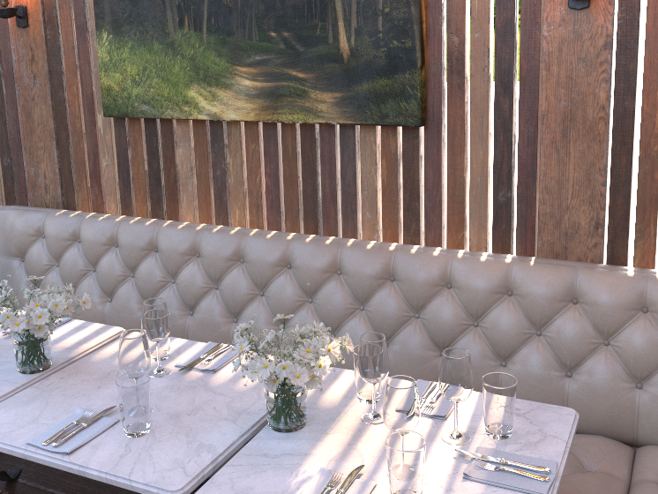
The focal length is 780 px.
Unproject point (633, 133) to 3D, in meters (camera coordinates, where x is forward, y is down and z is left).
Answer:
(2.82, -0.41, -1.11)

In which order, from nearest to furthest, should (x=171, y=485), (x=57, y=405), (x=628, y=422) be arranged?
(x=171, y=485) → (x=57, y=405) → (x=628, y=422)

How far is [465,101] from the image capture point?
10.1 ft

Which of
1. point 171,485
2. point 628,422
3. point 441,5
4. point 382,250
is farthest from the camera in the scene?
point 382,250

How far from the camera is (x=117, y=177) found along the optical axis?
3.98m

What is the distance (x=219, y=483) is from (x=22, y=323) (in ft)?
2.90

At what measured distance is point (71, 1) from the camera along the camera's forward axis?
3811 mm

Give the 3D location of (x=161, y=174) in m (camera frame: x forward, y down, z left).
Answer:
(3.84, -0.36, 0.83)

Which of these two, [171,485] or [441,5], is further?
[441,5]

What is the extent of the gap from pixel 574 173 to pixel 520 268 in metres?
0.42

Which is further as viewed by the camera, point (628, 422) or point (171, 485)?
point (628, 422)

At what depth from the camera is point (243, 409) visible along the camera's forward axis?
231 cm

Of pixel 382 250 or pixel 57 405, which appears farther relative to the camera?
pixel 382 250

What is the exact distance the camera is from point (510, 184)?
10.1 feet

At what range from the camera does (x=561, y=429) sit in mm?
2156

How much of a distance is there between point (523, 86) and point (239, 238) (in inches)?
55.0

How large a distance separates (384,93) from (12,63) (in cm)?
214

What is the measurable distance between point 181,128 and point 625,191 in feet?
6.61

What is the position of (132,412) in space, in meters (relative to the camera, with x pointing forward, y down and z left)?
(2.15, 0.44, 0.53)

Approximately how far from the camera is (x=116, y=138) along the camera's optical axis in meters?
3.89

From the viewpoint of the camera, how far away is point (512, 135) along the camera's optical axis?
9.91ft

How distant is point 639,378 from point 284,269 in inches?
58.1

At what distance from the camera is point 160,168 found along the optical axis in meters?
3.83
